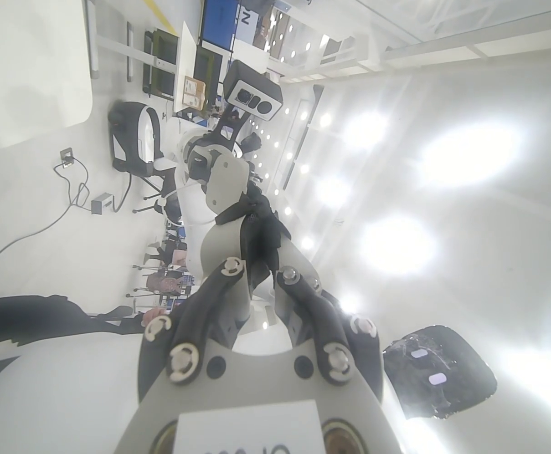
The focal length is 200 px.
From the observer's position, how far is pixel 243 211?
136 millimetres

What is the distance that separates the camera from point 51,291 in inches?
54.93

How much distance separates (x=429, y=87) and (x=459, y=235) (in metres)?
2.797

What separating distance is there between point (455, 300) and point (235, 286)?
4.185 m

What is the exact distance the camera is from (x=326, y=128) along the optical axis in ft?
18.409

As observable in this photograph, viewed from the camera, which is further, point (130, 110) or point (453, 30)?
point (453, 30)

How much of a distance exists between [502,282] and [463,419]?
6.583ft

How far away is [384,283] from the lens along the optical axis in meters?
4.035

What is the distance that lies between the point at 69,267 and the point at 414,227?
183.02 inches

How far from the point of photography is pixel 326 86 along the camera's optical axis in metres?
5.791

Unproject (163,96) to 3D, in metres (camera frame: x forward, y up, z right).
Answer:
(2.203, 1.475, -1.276)

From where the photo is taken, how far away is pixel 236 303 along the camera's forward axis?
9.1 centimetres

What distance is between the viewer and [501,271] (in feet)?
9.216

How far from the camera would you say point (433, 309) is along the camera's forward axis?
334.9cm

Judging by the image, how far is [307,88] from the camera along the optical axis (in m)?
6.210

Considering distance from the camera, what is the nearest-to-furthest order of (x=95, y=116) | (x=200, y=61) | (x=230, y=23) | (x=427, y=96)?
1. (x=95, y=116)
2. (x=200, y=61)
3. (x=427, y=96)
4. (x=230, y=23)

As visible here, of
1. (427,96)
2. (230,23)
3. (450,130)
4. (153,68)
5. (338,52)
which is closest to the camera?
(153,68)

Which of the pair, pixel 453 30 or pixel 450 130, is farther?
pixel 453 30

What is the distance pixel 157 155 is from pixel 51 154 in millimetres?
938

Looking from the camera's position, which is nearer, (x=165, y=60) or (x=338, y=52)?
(x=165, y=60)

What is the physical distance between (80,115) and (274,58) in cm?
735.2

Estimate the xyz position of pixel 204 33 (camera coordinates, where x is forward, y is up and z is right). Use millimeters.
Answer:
(4234, 4199, -1556)

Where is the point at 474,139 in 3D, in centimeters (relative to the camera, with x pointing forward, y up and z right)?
(322.7, 134.1, 301.3)
